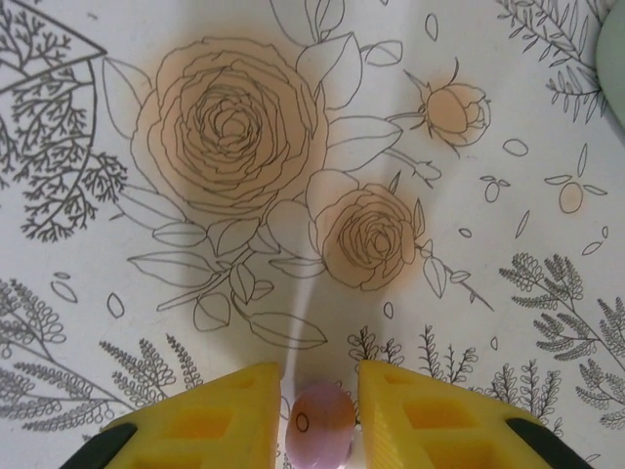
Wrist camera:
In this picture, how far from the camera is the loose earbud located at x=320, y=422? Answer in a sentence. The distance between the lens and the loose earbud located at x=320, y=422 is 8.8 centimeters.
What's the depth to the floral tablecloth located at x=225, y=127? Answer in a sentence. Along the camera's viewing axis, the floral tablecloth located at x=225, y=127 is 8.3 centimeters out.
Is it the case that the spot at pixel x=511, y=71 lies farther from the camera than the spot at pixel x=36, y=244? Yes
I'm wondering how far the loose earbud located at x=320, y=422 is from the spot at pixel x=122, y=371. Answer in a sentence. Measured in 3D, the distance from the spot at pixel x=122, y=371 to the loose earbud located at x=320, y=422 is 4.7 centimeters.
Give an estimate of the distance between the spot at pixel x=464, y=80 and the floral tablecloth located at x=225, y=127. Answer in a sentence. The distance separating the spot at pixel x=464, y=80 and the floral tablecloth located at x=225, y=127 is roughly 6.2 centimeters.
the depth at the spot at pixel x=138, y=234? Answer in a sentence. The range from the camera to the spot at pixel x=138, y=234 is 8.2 centimeters.
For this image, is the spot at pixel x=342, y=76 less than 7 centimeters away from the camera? No
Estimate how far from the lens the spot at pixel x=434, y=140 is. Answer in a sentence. The spot at pixel x=434, y=140 is at a depth of 9.8 centimeters.
